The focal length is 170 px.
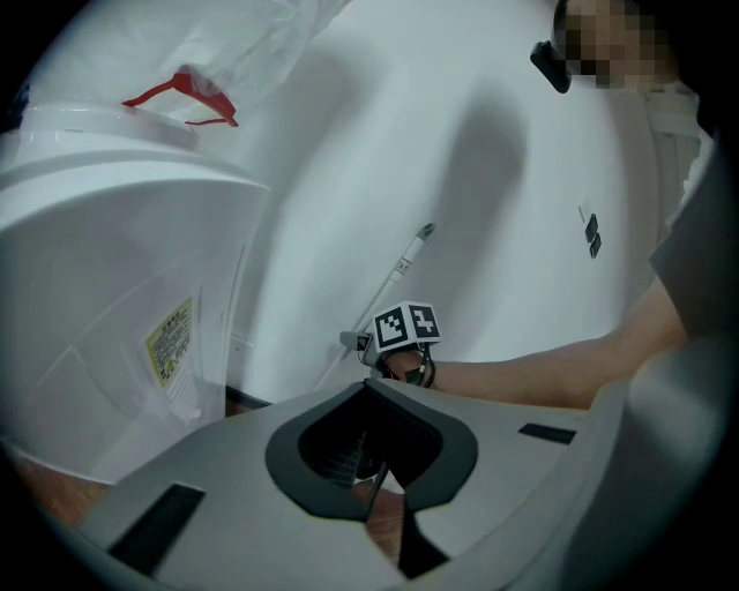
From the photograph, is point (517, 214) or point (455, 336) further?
point (455, 336)

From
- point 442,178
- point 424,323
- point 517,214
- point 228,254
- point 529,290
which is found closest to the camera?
point 228,254

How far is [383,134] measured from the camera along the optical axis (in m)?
0.255

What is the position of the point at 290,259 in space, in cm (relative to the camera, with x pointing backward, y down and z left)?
(-34.8, -7.5, 16.5)

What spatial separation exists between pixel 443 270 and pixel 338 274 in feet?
0.804

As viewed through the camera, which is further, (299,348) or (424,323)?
(299,348)

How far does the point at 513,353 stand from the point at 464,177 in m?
0.706

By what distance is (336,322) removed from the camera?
0.427 metres

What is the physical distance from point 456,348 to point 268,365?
1.958 feet

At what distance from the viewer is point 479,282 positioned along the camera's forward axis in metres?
0.418

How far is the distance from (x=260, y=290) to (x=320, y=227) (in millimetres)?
205

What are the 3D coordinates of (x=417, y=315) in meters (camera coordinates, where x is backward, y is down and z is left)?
(-0.259, 0.032, -0.075)

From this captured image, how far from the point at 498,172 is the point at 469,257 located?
0.719 feet

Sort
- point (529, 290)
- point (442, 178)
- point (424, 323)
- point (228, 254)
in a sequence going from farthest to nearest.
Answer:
point (529, 290)
point (442, 178)
point (424, 323)
point (228, 254)

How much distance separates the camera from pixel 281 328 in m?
0.423

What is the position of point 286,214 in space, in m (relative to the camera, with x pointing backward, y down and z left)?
(-0.306, -0.158, 0.159)

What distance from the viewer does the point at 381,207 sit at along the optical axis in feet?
1.046

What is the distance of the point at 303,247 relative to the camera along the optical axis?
0.339m

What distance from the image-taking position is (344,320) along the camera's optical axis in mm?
426

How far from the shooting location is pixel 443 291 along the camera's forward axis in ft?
1.372

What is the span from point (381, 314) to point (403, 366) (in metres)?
0.090

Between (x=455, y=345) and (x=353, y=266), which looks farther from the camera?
(x=455, y=345)

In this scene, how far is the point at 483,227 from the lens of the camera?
1.166ft
